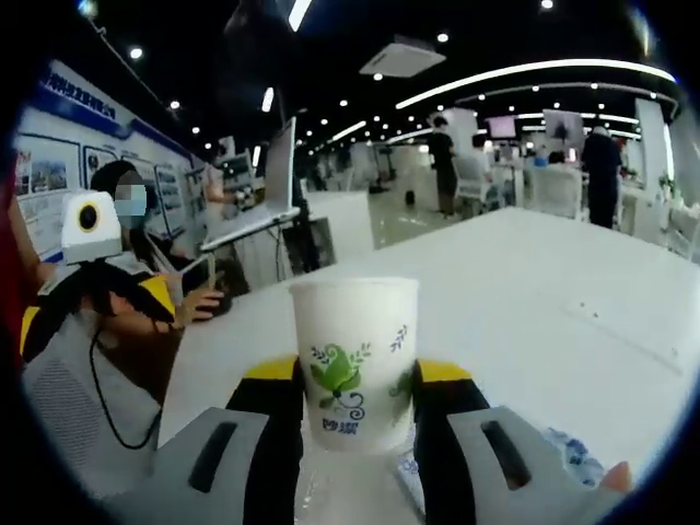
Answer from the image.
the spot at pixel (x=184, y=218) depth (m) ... 3.17
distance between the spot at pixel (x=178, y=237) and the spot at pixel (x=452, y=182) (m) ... 4.27
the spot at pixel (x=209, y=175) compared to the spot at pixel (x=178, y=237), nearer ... spot at pixel (x=209, y=175)
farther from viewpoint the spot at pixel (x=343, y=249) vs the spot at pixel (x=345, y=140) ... spot at pixel (x=345, y=140)
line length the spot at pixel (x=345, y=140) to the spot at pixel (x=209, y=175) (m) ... 3.58
